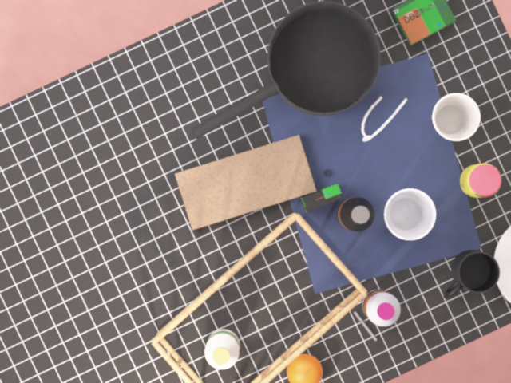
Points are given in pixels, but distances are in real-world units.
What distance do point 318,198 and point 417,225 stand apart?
204 mm

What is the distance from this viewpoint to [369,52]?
10.578 feet

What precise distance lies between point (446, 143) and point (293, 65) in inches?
12.33

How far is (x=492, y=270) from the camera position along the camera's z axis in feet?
10.476

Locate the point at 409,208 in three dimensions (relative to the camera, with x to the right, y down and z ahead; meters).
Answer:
(0.279, 0.031, 3.222)

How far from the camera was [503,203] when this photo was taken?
3226 mm

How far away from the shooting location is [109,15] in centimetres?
392.1

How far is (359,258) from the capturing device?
10.583ft

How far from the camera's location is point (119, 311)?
3226 mm

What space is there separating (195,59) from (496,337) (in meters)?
1.096

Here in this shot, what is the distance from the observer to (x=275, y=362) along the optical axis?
126.51 inches

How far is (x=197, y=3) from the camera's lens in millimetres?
3921

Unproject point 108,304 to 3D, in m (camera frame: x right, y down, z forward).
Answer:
(-0.267, 0.206, 3.226)

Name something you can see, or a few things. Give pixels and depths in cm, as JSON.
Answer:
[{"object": "pot", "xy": [314, 63], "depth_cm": 322.4}]

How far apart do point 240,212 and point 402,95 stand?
0.366 metres
